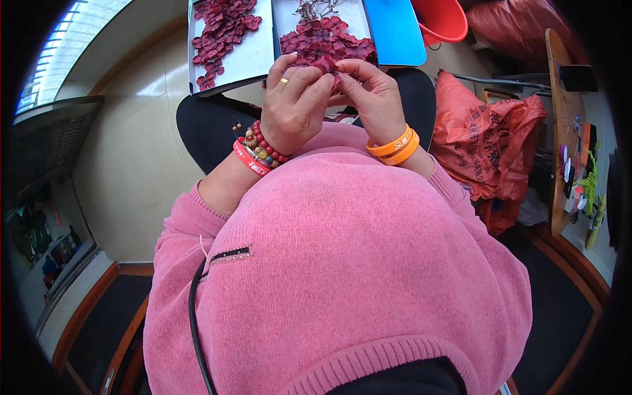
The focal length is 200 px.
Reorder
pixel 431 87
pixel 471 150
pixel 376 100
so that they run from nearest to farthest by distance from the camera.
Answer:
pixel 376 100 → pixel 431 87 → pixel 471 150

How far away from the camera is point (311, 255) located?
13.1 cm

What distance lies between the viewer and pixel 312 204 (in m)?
0.15

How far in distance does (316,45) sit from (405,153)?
0.31 metres

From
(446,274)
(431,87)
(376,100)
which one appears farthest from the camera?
(431,87)

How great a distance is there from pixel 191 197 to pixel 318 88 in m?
0.22

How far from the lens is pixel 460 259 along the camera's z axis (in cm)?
12.8

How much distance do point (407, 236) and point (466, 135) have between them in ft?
1.91

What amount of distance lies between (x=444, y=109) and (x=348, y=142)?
551mm

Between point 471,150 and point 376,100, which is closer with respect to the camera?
point 376,100

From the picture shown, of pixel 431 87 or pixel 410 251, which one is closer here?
pixel 410 251

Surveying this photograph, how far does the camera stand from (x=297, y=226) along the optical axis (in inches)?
5.41

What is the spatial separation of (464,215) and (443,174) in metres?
0.08

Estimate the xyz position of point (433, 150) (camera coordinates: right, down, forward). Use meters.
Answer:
(0.416, -0.175, 0.601)

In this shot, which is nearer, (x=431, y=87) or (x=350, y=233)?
(x=350, y=233)

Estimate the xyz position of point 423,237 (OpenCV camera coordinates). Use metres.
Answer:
(0.083, 0.028, 0.136)

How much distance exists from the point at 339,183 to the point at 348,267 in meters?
0.07

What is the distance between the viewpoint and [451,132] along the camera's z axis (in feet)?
1.70

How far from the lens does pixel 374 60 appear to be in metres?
0.35

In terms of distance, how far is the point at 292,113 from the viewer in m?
0.19

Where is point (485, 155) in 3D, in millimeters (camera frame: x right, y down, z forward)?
(650, -170, 546)

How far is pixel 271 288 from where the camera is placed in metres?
0.12

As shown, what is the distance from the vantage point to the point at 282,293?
118 mm
